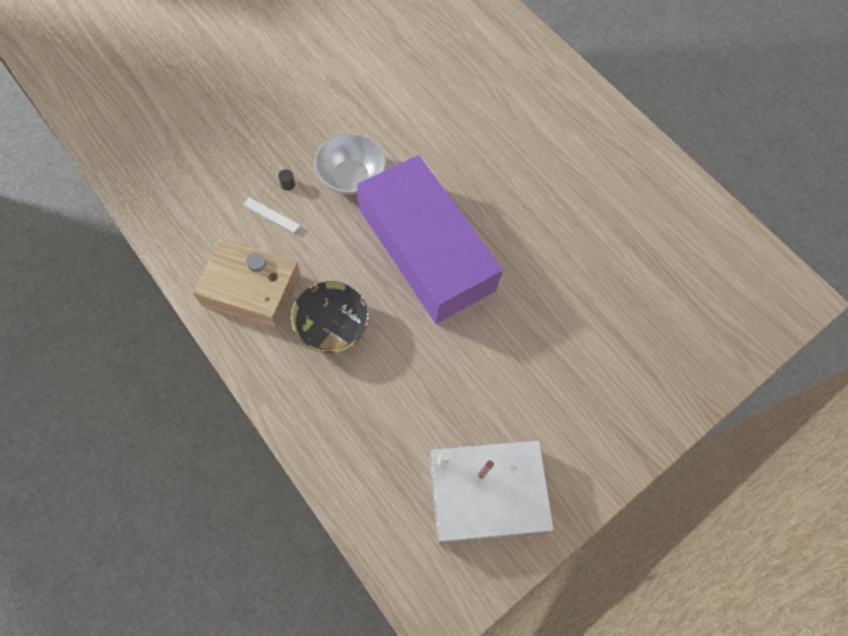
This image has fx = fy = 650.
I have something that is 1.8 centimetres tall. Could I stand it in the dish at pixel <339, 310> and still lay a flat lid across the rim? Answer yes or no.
Yes

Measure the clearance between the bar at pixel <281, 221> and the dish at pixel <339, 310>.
10.5 centimetres

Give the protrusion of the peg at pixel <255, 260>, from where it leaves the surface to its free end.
1.0 centimetres

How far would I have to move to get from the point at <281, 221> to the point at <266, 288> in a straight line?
12.5 centimetres

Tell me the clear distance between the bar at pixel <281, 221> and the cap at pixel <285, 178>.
4.0 centimetres

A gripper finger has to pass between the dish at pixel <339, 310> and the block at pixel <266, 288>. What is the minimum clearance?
1.8 centimetres

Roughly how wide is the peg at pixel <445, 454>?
1.3 centimetres

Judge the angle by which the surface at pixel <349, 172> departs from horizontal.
0°

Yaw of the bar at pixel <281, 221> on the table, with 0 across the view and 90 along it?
30°

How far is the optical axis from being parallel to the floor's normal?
23°

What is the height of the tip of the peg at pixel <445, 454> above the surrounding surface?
4.7 centimetres

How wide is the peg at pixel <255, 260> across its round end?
2.5 centimetres

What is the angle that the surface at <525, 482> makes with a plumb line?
90°

